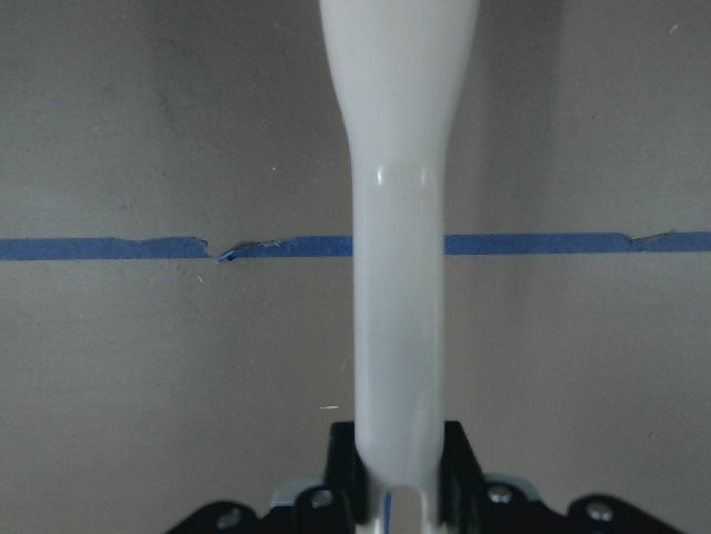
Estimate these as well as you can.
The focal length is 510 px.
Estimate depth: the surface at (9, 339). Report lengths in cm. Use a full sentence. Along the camera's viewing axis, the surface at (9, 339) is 23.9 centimeters out.
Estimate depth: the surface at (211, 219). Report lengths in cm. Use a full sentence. Along the camera's viewing axis, the surface at (211, 219) is 22.0 centimeters out.
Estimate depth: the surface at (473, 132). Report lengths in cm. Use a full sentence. Along the camera's viewing axis, the surface at (473, 132) is 21.1 centimeters out.
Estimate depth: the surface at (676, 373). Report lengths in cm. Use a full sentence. Along the camera's viewing axis, the surface at (676, 373) is 26.9 centimeters out.
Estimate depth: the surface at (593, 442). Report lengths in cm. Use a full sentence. Along the camera's viewing axis, the surface at (593, 442) is 28.6 centimeters out.
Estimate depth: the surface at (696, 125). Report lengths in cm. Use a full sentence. Along the camera's viewing axis, the surface at (696, 125) is 21.4 centimeters out.
